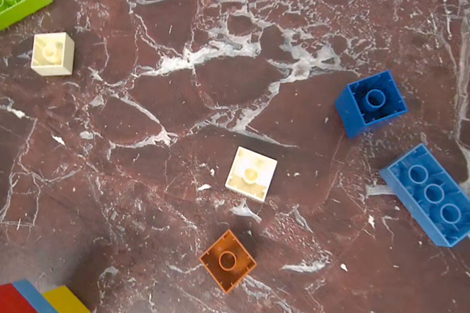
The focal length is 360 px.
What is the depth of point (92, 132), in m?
0.333
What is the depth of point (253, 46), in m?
0.327
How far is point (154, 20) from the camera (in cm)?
34.8
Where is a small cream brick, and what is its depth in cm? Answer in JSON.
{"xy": [53, 45], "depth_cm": 33.5}
